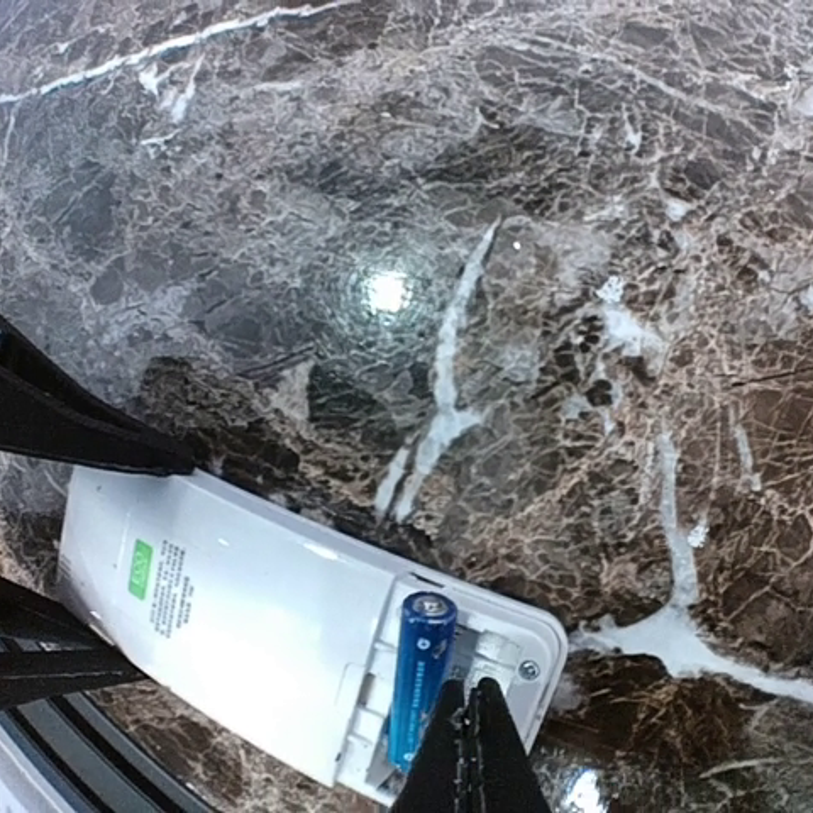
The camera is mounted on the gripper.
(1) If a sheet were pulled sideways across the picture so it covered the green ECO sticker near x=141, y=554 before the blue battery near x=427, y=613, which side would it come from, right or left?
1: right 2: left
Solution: 2
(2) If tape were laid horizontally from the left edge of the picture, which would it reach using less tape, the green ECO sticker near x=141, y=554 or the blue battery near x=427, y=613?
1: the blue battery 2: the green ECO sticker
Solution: 2
